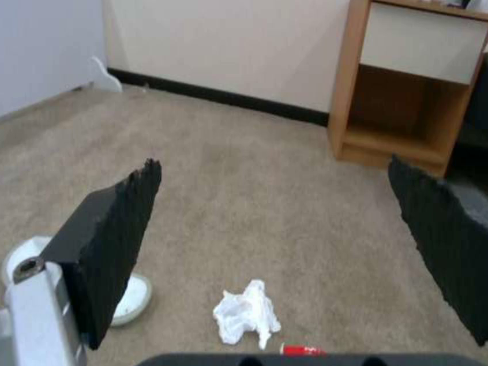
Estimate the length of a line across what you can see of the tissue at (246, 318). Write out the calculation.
Physical span ≈ 9.9 cm
Opposite edges: (218, 329), (273, 308)
Span in the image = √((273 − 218)² + (329 − 308)²) = 59 px
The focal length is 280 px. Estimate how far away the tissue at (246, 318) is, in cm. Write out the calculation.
Distance from the camera = focal length × physical span / span in the image = 280 × 9.9 / 59 = 47.0 cm
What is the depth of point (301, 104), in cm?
134.9
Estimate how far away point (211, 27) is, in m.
1.281
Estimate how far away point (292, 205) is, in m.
0.798
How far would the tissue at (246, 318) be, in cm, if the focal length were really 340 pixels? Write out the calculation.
Distance from the camera = focal length × physical span / span in the image = 340 × 9.9 / 59 = 57.1 cm
